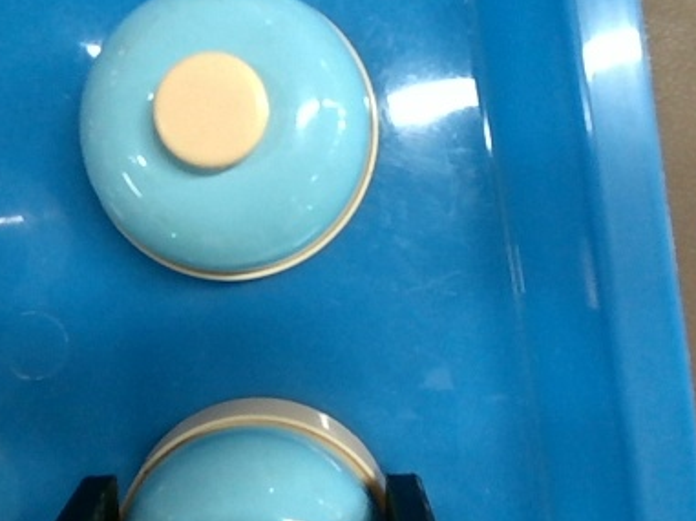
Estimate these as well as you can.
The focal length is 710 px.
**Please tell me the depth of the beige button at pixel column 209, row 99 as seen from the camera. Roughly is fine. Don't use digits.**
Twelve centimetres

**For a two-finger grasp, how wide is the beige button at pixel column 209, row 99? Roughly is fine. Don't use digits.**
Two centimetres

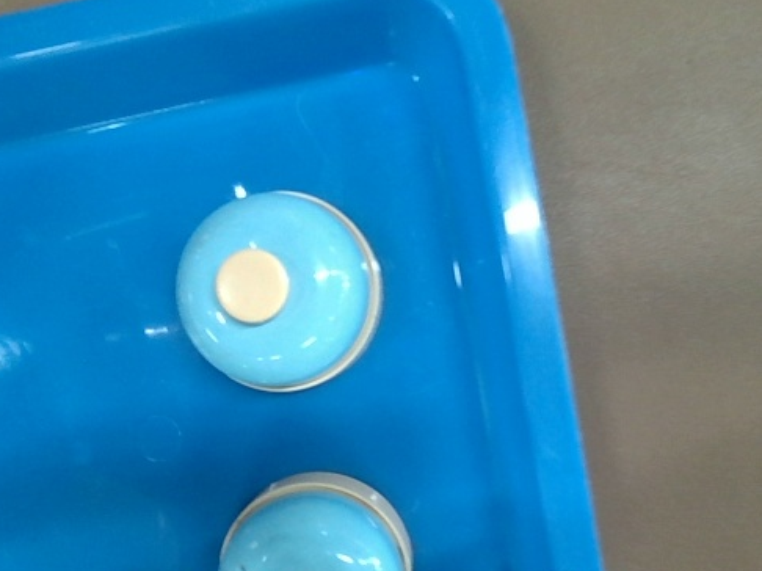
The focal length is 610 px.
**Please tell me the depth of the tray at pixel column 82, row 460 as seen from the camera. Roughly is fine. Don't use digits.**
Twenty-one centimetres

